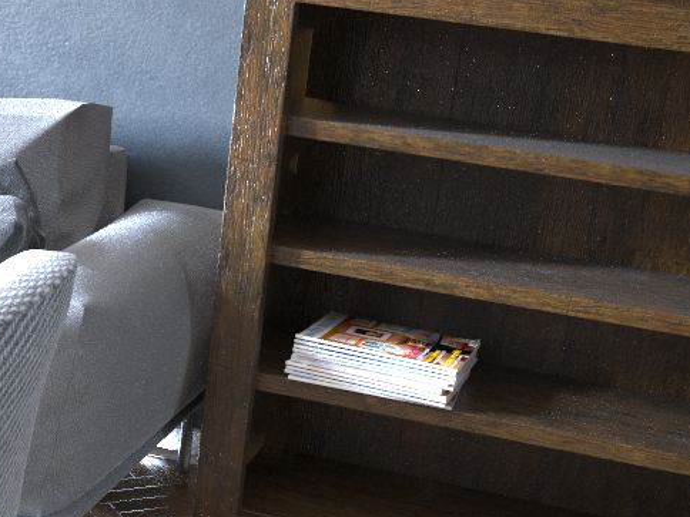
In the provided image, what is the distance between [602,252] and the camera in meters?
2.51

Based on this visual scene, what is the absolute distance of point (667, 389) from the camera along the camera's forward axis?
253 centimetres

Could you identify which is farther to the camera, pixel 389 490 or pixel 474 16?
pixel 389 490

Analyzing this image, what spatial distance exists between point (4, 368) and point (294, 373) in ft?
4.18

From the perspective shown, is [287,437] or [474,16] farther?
[287,437]

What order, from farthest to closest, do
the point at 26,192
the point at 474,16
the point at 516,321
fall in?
the point at 516,321 → the point at 26,192 → the point at 474,16

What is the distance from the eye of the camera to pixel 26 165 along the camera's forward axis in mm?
2408

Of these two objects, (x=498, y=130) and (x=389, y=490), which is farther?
(x=389, y=490)

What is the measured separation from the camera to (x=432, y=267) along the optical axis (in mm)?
2278

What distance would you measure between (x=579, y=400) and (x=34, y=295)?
1.53m

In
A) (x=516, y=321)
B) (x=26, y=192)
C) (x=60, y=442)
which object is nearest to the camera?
(x=60, y=442)

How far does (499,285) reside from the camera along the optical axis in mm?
2210

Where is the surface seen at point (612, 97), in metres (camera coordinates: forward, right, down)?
(2.45, 0.50, -0.30)

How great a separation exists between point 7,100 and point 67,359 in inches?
32.8

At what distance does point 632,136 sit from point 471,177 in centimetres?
31

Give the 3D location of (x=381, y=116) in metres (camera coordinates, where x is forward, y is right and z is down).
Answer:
(2.41, 0.07, -0.26)

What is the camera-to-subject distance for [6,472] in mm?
1157

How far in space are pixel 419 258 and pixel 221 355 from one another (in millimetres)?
404

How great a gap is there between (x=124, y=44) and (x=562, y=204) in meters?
0.96

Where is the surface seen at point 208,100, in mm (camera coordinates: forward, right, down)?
(2668, -285, -328)

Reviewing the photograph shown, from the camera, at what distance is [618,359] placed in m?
2.54

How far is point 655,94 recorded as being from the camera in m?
2.44

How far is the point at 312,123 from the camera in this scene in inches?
87.7
